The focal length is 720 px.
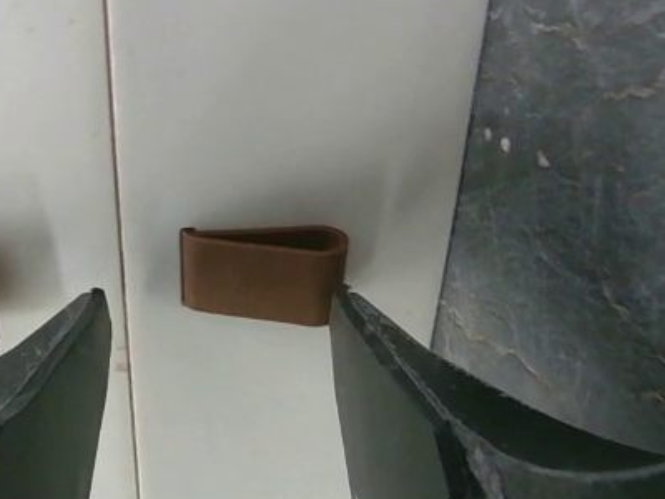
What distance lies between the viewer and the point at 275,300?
0.521 feet

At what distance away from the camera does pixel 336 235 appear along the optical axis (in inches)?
6.26

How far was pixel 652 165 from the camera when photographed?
0.108 m

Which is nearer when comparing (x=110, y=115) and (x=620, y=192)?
(x=620, y=192)

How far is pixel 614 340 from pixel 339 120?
6.6 centimetres

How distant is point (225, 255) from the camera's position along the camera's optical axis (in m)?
0.154

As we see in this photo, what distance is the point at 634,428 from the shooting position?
0.116 meters

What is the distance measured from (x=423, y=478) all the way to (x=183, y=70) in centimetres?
8.9

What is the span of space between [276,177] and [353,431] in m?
0.056

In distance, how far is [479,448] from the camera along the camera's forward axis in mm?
74

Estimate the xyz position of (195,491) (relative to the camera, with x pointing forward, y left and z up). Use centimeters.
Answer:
(19.6, 3.8, -6.6)

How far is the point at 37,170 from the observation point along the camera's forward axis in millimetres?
138

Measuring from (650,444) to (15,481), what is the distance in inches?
3.49

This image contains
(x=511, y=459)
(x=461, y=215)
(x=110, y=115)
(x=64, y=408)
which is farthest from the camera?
(x=461, y=215)

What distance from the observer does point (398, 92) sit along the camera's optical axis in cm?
15.1

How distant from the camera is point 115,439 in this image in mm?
178

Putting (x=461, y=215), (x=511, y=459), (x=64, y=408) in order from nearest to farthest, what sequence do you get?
(x=511, y=459)
(x=64, y=408)
(x=461, y=215)

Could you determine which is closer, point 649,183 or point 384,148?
point 649,183

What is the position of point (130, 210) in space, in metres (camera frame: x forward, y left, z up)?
(0.148, 0.043, 0.008)

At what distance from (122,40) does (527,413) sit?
0.312 ft

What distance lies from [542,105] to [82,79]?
85 mm

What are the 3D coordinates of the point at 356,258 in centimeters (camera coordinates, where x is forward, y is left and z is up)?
(16.9, -0.5, -0.2)
